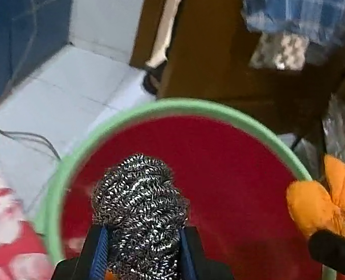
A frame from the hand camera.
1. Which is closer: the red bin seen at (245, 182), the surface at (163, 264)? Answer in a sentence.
The nearer to the camera, of the red bin seen at (245, 182) and the surface at (163, 264), is the surface at (163, 264).
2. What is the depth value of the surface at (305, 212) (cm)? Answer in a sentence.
From the lens, the surface at (305, 212) is about 17.4 centimetres away.
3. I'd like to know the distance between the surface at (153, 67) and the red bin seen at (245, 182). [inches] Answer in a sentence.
The surface at (153, 67) and the red bin seen at (245, 182) are 40.1 inches apart.
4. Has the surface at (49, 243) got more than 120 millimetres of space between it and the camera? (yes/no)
yes
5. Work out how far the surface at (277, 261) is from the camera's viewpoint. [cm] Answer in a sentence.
The surface at (277, 261) lies at roughly 30.8 centimetres from the camera.
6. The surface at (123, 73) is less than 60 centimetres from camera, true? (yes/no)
no
